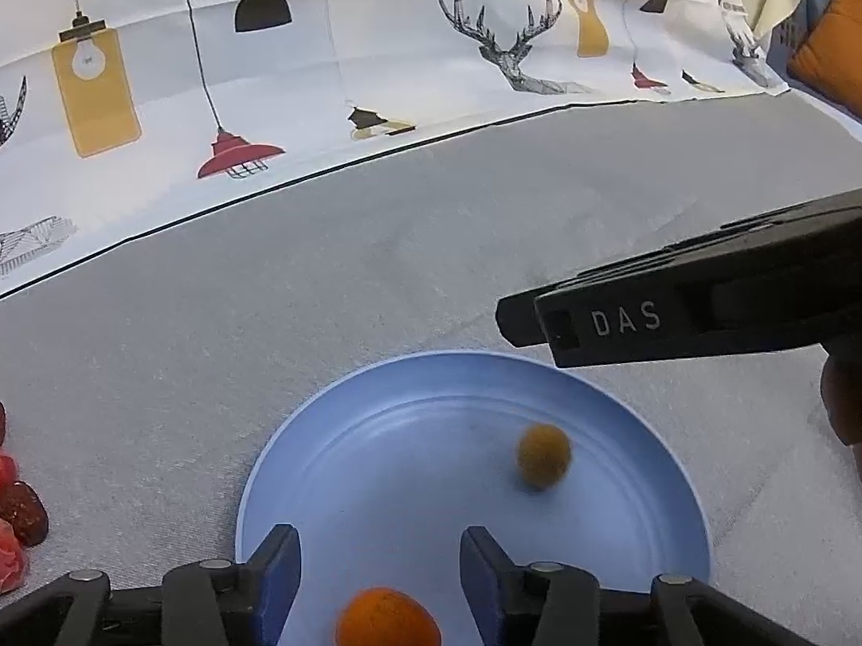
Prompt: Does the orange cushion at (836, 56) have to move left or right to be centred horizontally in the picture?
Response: left

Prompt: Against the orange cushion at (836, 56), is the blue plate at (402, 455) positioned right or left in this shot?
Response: left

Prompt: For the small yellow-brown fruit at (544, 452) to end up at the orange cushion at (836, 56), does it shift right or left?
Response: right

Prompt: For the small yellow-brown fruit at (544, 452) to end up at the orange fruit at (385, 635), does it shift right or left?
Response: left

